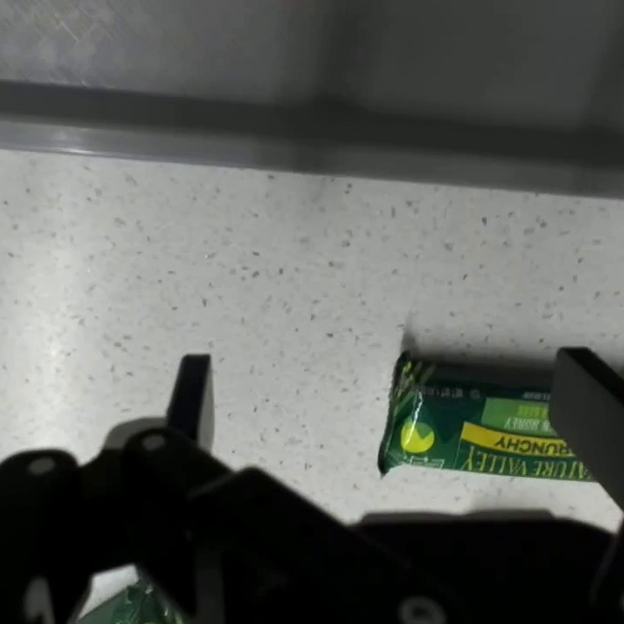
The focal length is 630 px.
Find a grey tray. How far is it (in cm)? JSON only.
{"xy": [622, 98], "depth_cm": 22.3}
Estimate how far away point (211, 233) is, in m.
0.242
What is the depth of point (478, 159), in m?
0.216
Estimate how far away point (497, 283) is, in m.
0.253
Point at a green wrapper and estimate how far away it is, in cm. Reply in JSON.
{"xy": [468, 423], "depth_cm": 25.2}
